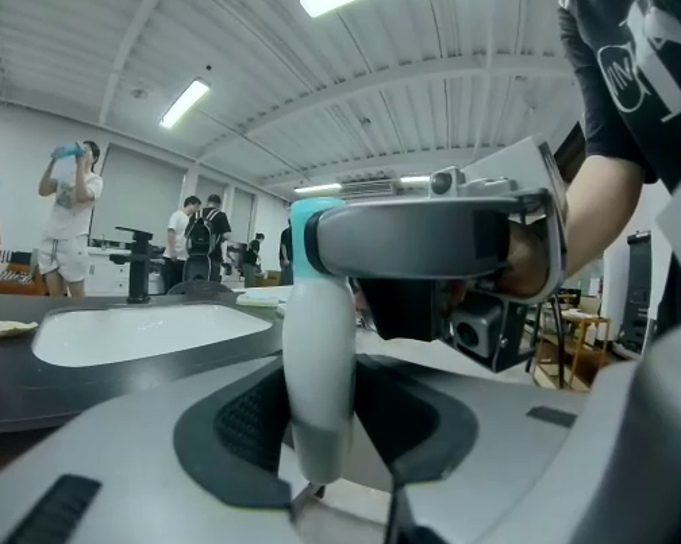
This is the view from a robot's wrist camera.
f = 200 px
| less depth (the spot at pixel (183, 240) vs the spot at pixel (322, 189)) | spot at pixel (183, 240) |
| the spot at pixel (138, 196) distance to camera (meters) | 2.3 |
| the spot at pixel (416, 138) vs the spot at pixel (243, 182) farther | spot at pixel (243, 182) |
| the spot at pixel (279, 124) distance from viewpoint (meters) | 2.2 |
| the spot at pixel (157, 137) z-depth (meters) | 2.2 |
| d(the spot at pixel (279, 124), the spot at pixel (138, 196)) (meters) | 2.7 |
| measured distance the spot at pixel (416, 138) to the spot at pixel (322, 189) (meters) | 2.4 |
